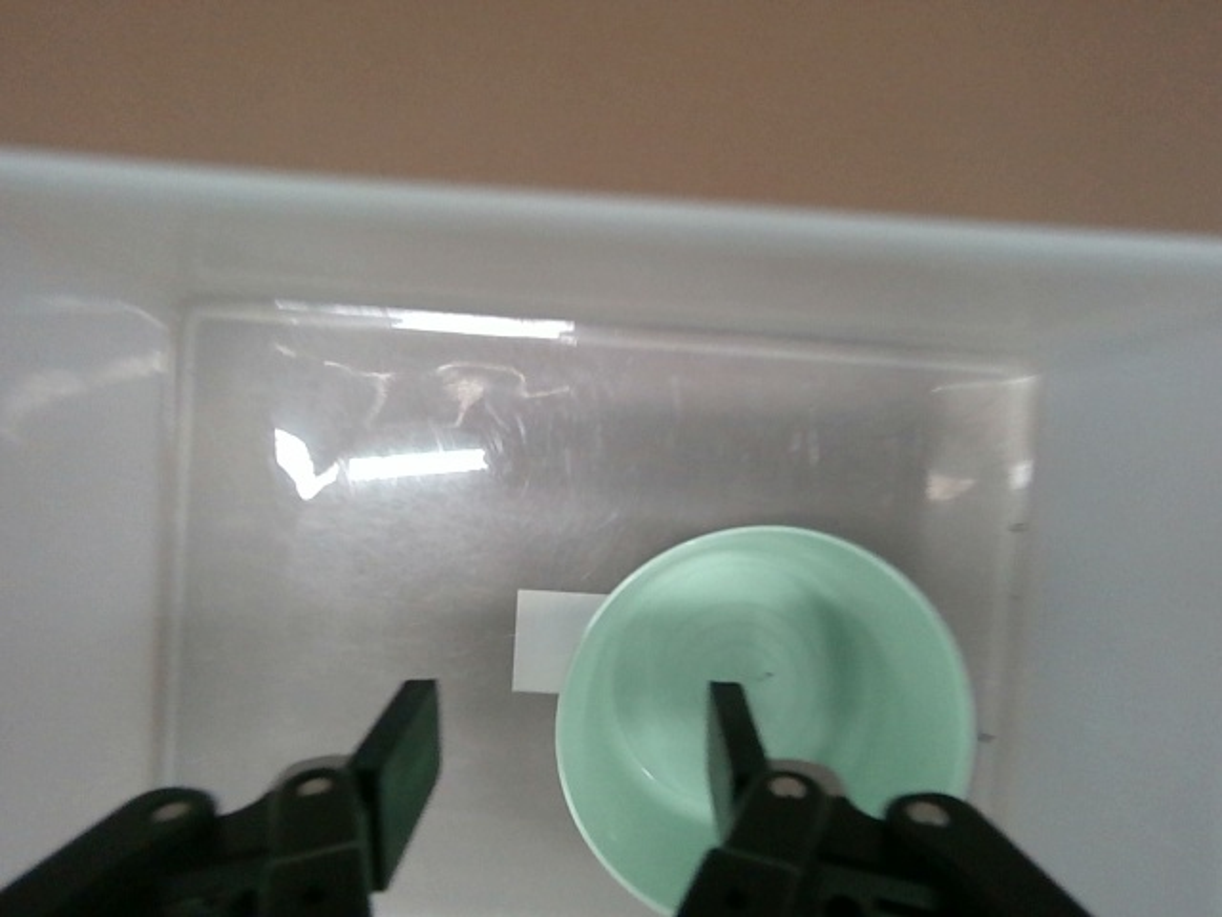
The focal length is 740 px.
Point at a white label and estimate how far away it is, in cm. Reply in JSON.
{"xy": [554, 639], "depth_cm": 25.6}
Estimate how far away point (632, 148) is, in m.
0.25
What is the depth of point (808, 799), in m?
0.11
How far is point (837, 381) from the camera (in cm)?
25.6
